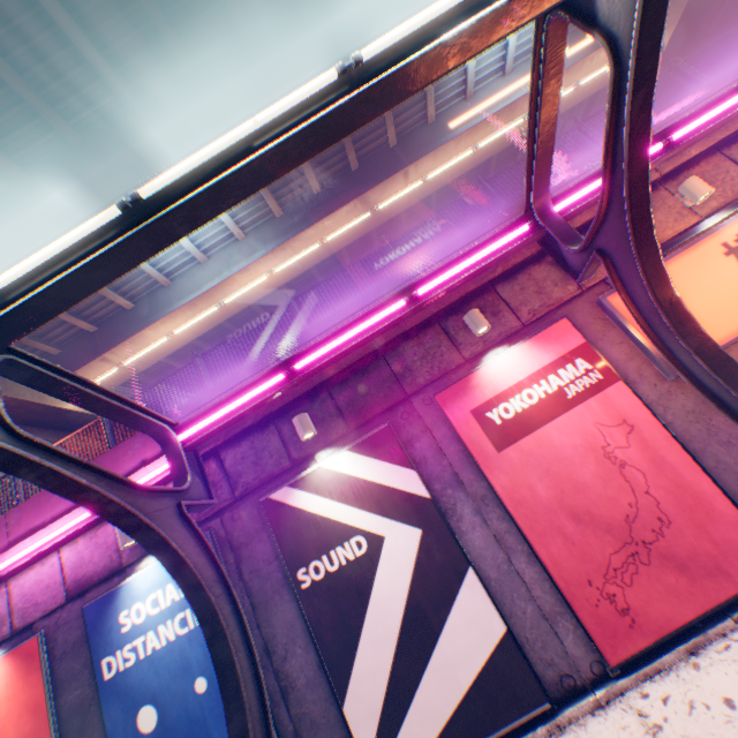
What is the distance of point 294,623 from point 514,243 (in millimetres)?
7065

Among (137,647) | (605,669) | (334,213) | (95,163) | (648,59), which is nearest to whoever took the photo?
(648,59)

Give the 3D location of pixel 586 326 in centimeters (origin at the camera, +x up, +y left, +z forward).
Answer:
(73, -375, 636)

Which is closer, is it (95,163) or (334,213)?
(95,163)

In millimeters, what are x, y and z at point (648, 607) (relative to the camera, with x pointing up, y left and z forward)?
(-3179, -3733, 4926)

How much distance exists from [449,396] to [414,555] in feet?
8.47

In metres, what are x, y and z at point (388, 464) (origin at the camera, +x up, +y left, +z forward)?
(-1.60, -0.32, 6.20)

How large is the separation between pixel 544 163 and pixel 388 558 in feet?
20.8

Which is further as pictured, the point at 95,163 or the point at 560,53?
the point at 95,163

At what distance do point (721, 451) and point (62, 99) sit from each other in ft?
51.1

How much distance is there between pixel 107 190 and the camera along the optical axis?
9.84 m

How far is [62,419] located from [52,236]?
8.52 meters

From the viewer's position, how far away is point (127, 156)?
30.9 ft

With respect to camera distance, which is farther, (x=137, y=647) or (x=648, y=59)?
(x=137, y=647)

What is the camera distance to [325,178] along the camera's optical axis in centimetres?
1477

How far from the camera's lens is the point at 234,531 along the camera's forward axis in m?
6.52

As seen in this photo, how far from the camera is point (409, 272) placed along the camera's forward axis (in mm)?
7410

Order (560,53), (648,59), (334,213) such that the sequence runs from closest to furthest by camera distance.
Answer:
(648,59)
(560,53)
(334,213)

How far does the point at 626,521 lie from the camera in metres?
5.27

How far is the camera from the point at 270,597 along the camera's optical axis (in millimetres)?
6066

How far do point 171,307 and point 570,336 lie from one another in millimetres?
14015

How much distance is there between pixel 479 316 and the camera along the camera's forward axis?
20.8ft

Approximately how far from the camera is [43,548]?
6.97 meters
